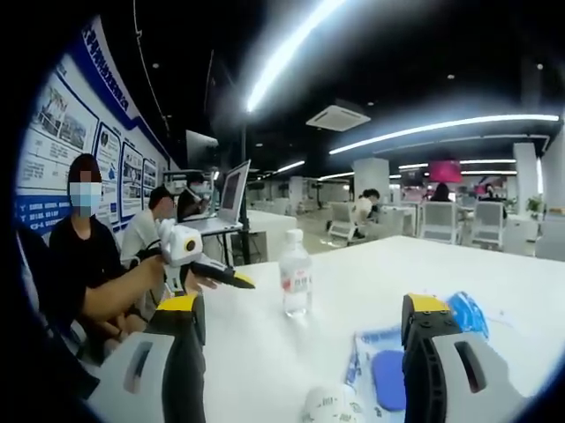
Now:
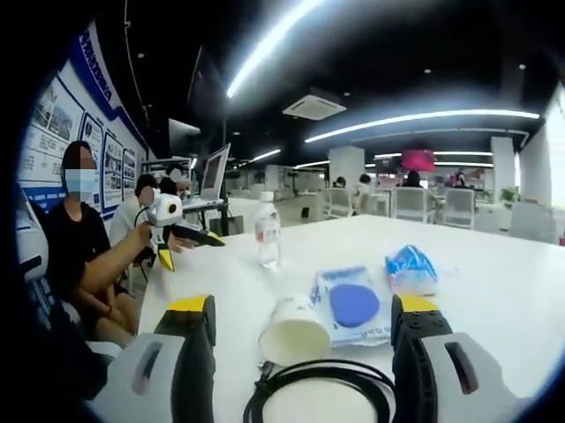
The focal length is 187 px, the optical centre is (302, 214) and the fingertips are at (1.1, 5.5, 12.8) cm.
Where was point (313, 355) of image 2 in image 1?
out of view
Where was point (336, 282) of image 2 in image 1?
[379, 346]
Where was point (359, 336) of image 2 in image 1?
out of view
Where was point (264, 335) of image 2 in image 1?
out of view
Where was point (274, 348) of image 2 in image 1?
out of view
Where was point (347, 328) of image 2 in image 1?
[391, 413]
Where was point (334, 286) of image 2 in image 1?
[376, 353]
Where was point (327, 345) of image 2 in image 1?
out of view
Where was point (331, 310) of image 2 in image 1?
[373, 387]
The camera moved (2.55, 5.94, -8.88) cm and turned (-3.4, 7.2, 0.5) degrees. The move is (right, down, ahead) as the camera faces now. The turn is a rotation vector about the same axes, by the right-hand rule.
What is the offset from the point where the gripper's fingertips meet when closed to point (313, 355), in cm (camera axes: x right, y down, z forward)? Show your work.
Same point in image 1: out of view, so can't triangulate
Depth ≈ 15.2 cm
Right of the camera ≈ 1.2 cm
Down from the camera ≈ 14.5 cm
Offset = (right, down, depth) − fingertips = (1.2, 14.5, 15.2) − (1.1, 5.5, 12.8) = (0.1, 9.0, 2.4) cm
Is that point where the fingertips would close? no
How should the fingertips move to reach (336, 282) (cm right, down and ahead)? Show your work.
Same point in image 1: (379, 346)
Lens distortion: too large to triangulate
Depth ≈ 33.0 cm
Right of the camera ≈ 6.4 cm
Down from the camera ≈ 12.7 cm
Offset = (right, down, depth) − fingertips = (6.4, 12.7, 33.0) − (1.1, 5.5, 12.8) = (5.3, 7.2, 20.2) cm
Is that point where the fingertips would close? no
